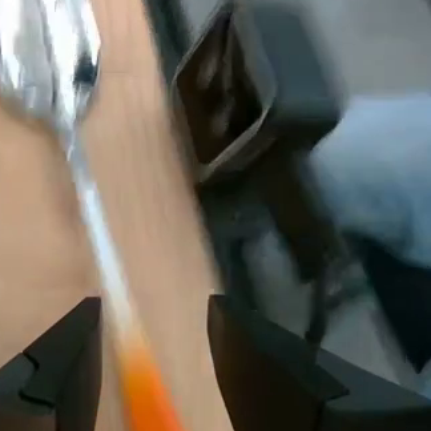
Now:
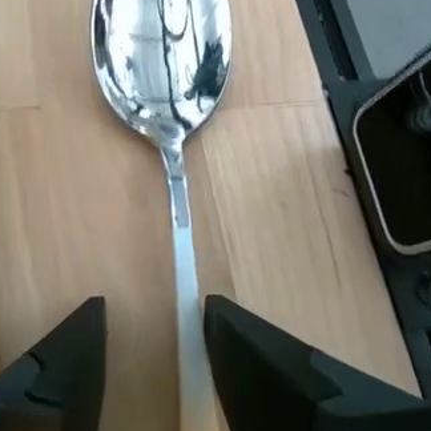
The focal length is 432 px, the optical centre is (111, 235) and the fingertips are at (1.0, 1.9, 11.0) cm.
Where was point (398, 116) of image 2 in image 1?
[192, 79]
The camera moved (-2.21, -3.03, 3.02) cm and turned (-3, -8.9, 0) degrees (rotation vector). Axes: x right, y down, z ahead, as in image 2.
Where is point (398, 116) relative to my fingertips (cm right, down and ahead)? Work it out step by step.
Match in image 1: (192, 79)
Lens distortion: small
Without the rotation = (192, 79) rotated by (3, 8.9, 0) degrees = (267, 45)
Shift in x = 267 - 398 = -131 px
Pixels from centre = 267 - 111 = 156 px
Depth = (focal length * move right - pixels from centre * move ahead) / shift = (432 * (-2.21) - 156 * 3.02) / (-131) = (-954.72 - 471.12) / (-131) = -1425.84 / (-131) = 10.9 cm
Right of the camera = (x - centre x) * depth / focal length = (398 - 111) * 10.9 / 432 = 7.2 cm
Down from the camera = (y - centre y) * depth / focal length = (116 - 235) * 10.9 / 432 = -3.0 cm
Offset = (right, down, depth) - fingertips = (7.2, -3.0, 10.9) - (1.0, 1.9, 11.0) = (6.2, -4.9, -0.1) cm
If I closed now, would that point be between the fingertips? no
